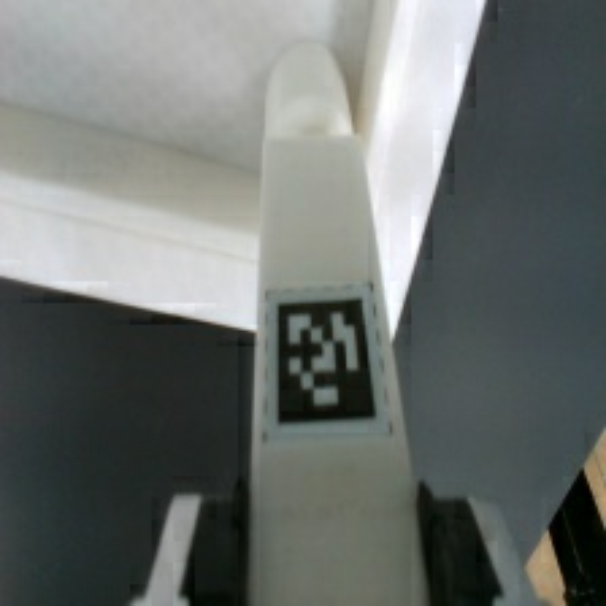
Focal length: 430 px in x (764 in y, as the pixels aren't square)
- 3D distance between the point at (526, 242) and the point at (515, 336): 3.5 cm
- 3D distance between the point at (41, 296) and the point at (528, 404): 25.6 cm
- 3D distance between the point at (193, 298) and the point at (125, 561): 16.7 cm
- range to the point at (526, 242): 20.2 cm
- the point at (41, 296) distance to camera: 20.1 cm
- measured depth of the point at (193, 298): 16.9 cm
